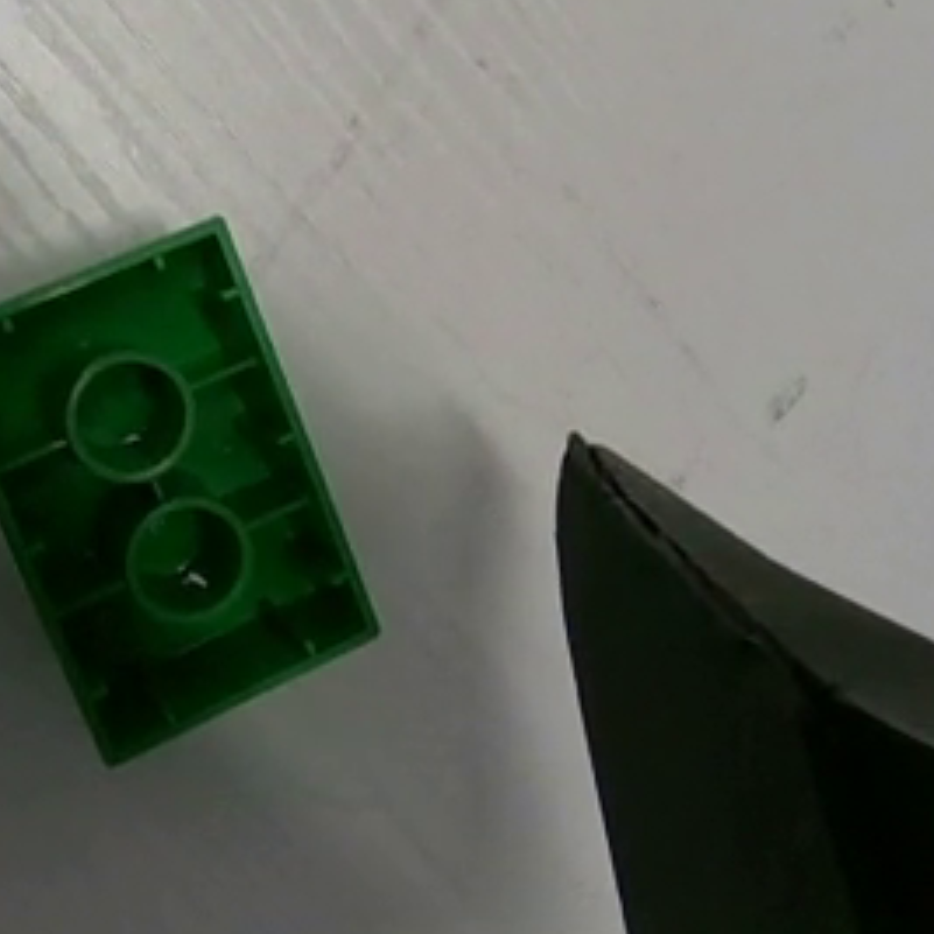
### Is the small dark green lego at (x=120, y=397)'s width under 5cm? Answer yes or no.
Yes.

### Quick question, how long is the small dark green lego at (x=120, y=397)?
~4.6cm.

